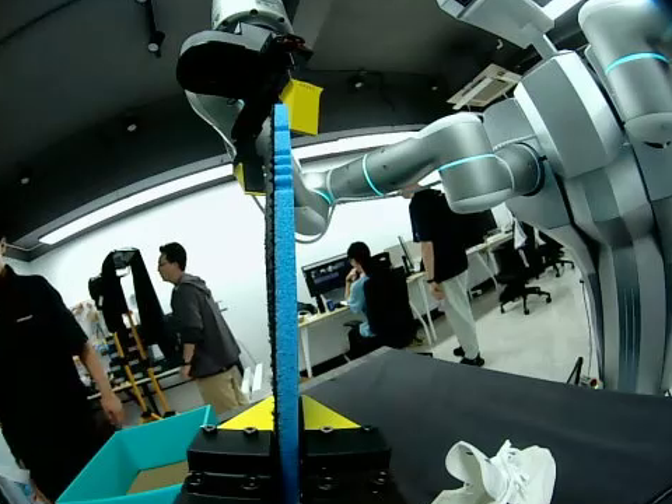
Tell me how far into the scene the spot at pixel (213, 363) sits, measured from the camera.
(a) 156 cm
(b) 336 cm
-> a
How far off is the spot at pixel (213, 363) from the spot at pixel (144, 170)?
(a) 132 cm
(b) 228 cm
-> b
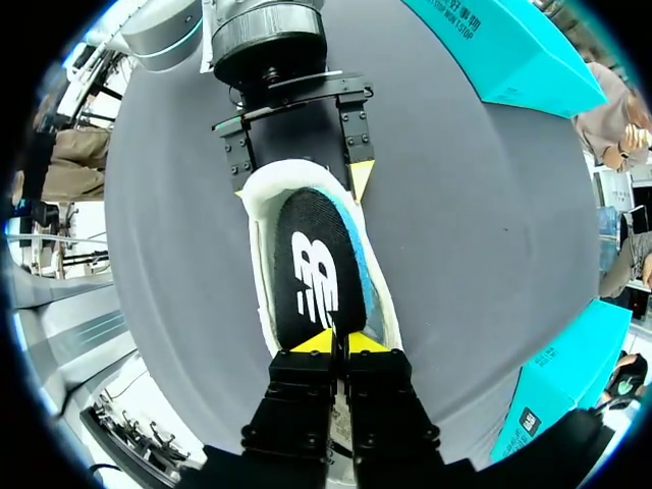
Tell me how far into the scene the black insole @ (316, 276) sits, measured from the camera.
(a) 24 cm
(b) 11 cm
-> b
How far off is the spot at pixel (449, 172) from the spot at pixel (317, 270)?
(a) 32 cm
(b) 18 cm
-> b
